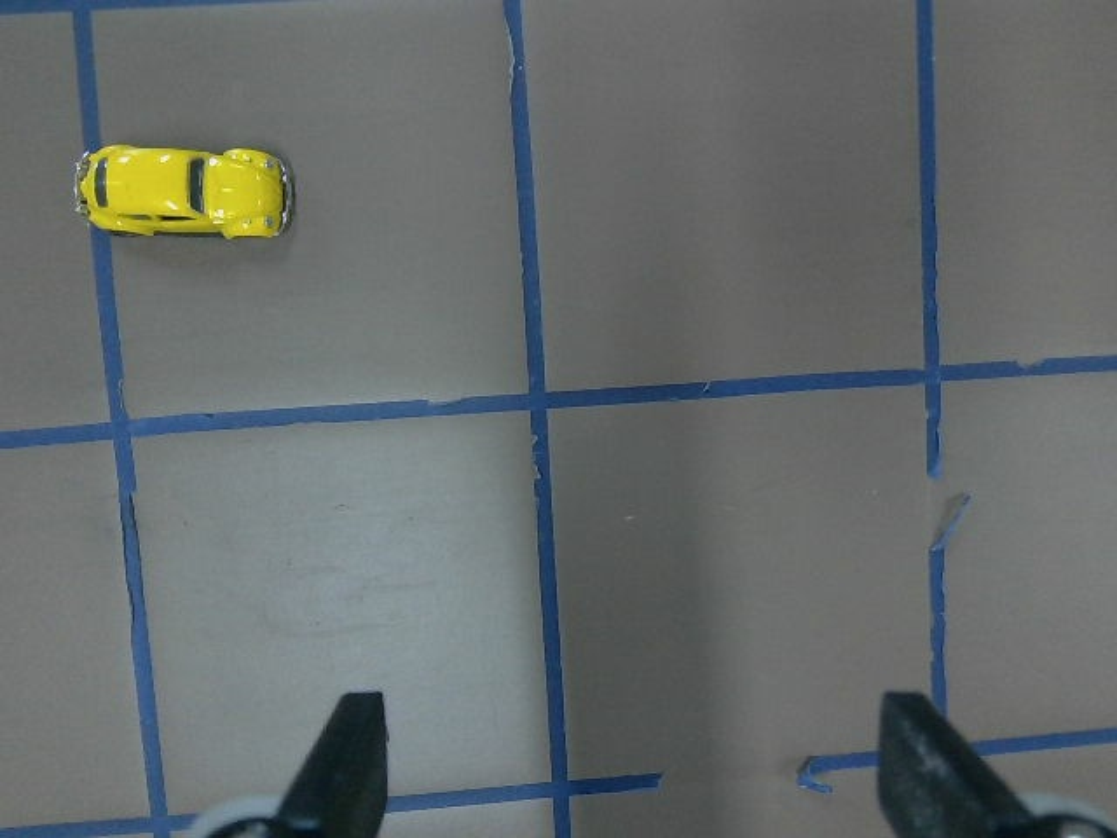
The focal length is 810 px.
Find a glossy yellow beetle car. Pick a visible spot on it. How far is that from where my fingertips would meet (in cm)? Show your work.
Where the fingertips would meet: at (626, 712), depth ≈ 16.0 cm
Glossy yellow beetle car: at (133, 191), depth ≈ 43.0 cm
Forward = object depth - fingertip depth = 43.0 - 16.0 = 27.0 cm
Right of the fingertips ≈ -24.1 cm
Down from the fingertips ≈ -18.1 cm
Straight-line distance = √(forward² + right² + down²) = √(27.0² + (-24.1)² + (-18.1)²) = 40.5 cm
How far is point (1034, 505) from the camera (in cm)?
50.3
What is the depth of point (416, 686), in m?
0.490
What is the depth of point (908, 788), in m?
0.132
